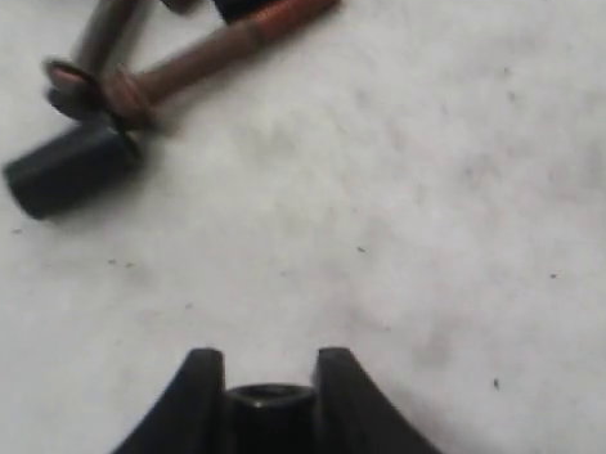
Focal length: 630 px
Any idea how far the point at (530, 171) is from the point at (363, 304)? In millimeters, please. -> 53 mm.
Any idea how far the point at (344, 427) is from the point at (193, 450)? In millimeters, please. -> 22 mm.
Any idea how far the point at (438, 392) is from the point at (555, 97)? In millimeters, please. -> 81 mm.
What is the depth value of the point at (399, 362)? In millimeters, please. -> 149 mm.
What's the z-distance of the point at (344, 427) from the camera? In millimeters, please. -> 91 mm.
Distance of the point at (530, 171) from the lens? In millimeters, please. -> 160 mm.
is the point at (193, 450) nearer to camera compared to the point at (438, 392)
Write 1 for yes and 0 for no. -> 1
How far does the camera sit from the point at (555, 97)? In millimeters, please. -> 166 mm.
